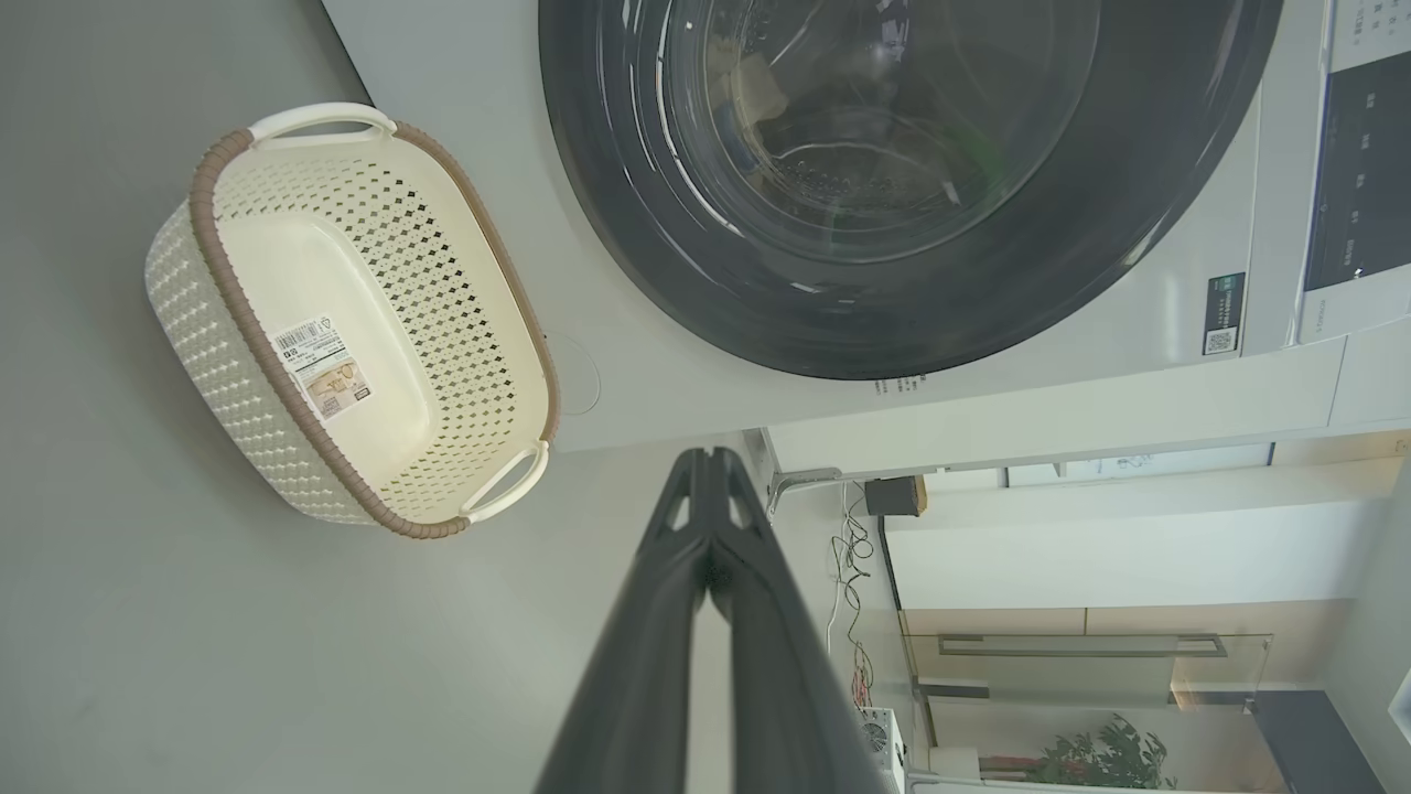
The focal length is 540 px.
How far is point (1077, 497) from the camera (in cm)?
338.4
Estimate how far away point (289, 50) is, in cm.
46.9
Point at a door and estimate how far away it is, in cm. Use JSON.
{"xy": [1158, 222], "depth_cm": 35.3}
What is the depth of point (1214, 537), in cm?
306.2
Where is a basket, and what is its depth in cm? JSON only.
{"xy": [441, 288], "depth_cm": 49.6}
